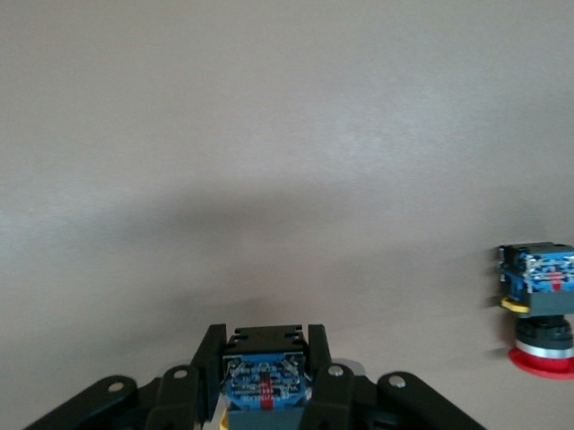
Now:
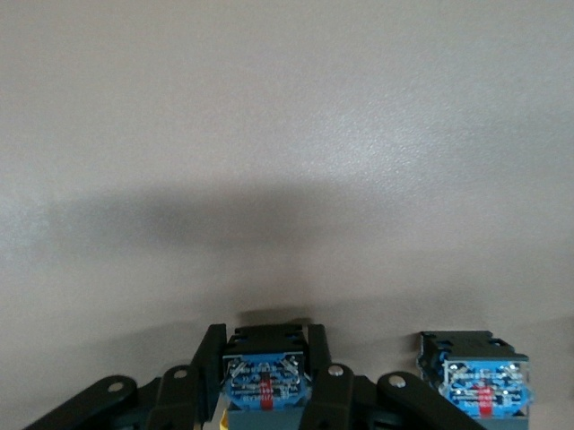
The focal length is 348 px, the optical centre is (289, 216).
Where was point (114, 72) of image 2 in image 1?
[274, 72]
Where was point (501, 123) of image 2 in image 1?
[553, 91]
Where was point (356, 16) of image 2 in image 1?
[447, 22]
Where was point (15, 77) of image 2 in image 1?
[202, 81]
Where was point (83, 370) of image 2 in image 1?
[256, 292]
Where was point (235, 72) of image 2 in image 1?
[362, 67]
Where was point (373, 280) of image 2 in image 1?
[465, 210]
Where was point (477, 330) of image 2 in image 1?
[542, 241]
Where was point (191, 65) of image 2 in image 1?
[330, 65]
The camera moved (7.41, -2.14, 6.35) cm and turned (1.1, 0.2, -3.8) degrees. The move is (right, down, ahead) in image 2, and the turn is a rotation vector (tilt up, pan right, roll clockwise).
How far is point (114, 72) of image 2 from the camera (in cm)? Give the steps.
Match in image 1: (274, 72)
Lens distortion: small
With the camera's turn undone = (274, 72) rotated by (-1.1, -0.2, 3.8) degrees = (282, 79)
Parallax in x = 282 − 114 = 168 px
Pixels from centre = 282 − 289 = -7 px
Depth = (focal length × move right − pixels from centre × move ahead) ÷ parallax = (348 × 7.41 − (-7) × 6.35) ÷ 168 = (2578.68 − (-44.45)) ÷ 168 = 2623.13 ÷ 168 = 15.6 cm
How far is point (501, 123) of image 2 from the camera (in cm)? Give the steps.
Match in image 1: (553, 91)
Lens distortion: small
With the camera's turn undone = (553, 91) rotated by (-1.1, -0.2, 3.8) degrees = (557, 116)
Parallax in x = 557 − 501 = 56 px
Pixels from centre = 557 − 289 = 268 px
Depth = (focal length × move right − pixels from centre × move ahead) ÷ parallax = (348 × 7.41 − 268 × 6.35) ÷ 56 = (2578.68 − 1701.8) ÷ 56 = 876.88 ÷ 56 = 15.7 cm
